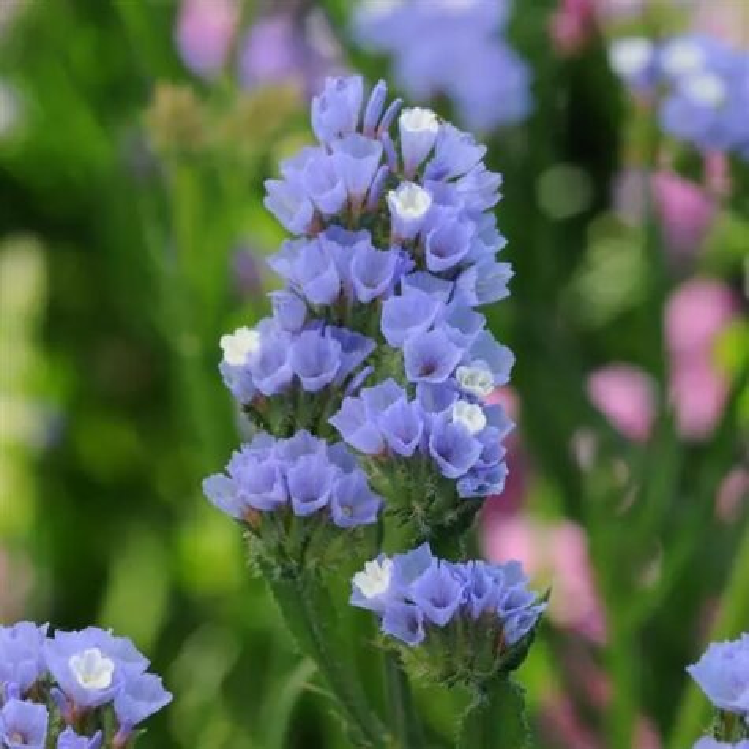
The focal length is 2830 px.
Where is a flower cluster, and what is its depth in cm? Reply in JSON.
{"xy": [450, 606], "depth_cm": 39.8}
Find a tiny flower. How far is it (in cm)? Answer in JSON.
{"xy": [92, 664], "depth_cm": 39.6}
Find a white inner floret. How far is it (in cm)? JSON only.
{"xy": [410, 201], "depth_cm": 41.7}
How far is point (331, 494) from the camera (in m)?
0.414
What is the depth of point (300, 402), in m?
0.423
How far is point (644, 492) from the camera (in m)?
0.620
